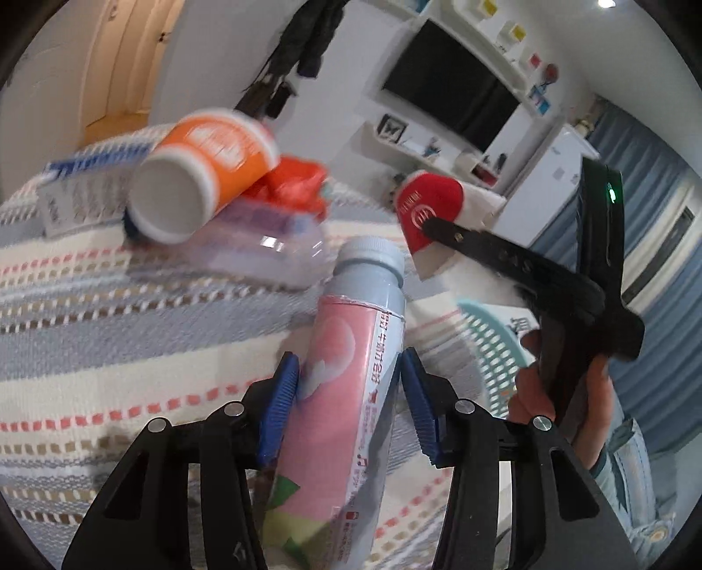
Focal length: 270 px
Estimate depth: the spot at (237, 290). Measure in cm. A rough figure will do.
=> 19 centimetres.
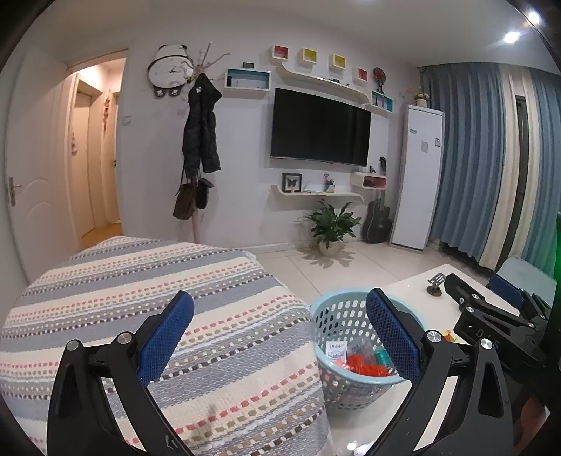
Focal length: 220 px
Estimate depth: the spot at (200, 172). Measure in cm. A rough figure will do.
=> 158 centimetres.
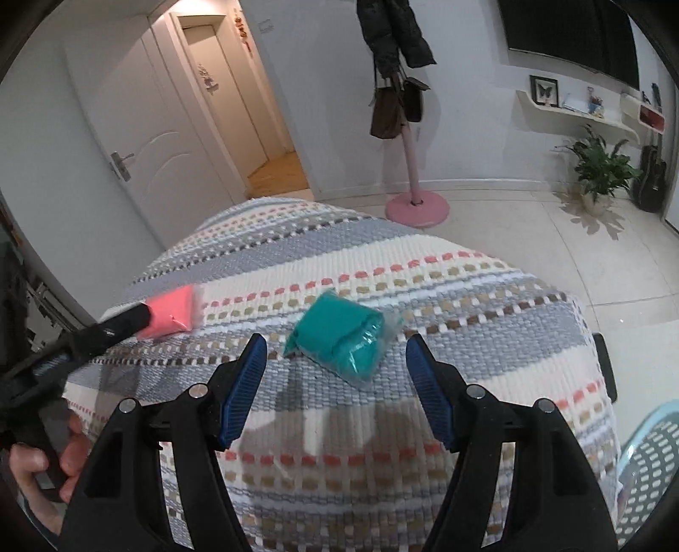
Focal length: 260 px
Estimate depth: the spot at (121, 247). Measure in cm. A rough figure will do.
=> 109 centimetres.
